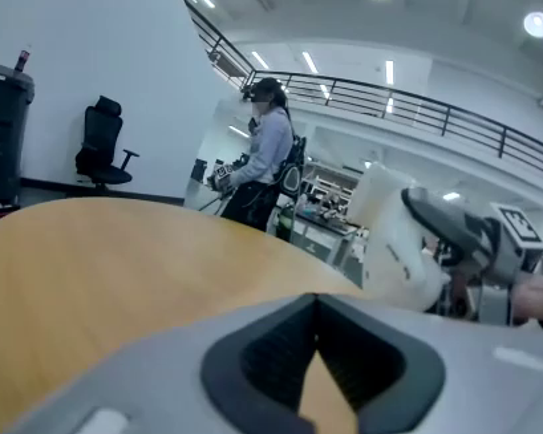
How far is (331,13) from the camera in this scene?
9.900 ft

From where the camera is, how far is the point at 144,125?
80.23 inches

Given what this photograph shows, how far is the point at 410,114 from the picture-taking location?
9.048 ft

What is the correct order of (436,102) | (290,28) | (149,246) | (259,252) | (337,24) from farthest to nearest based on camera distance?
1. (290,28)
2. (337,24)
3. (436,102)
4. (259,252)
5. (149,246)

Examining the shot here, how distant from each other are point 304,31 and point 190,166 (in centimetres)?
412.9

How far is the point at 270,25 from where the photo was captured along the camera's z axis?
3.892 m

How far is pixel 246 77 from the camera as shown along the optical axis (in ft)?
13.836

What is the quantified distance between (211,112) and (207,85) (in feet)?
1.284

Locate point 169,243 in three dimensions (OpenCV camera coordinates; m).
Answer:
(-0.276, 0.074, 0.526)

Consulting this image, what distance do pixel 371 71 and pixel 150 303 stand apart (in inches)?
252.73

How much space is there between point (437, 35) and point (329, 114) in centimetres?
282.4

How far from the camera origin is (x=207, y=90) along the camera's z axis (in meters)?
2.472

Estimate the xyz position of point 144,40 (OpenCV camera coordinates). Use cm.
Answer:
(-142.5, -177.9, 149.8)

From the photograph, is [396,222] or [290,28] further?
[290,28]

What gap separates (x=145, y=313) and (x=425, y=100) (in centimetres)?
416.1

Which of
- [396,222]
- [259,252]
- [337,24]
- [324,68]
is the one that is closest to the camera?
[396,222]

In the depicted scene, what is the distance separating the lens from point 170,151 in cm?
249.8

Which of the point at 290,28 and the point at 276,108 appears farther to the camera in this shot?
the point at 290,28

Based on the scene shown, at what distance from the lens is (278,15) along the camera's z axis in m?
3.645

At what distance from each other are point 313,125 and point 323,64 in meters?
3.239

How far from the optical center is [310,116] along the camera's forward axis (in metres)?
3.495

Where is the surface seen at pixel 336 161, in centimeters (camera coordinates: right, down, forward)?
(165.4, -143.1, 480.4)

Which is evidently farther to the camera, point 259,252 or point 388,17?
point 388,17
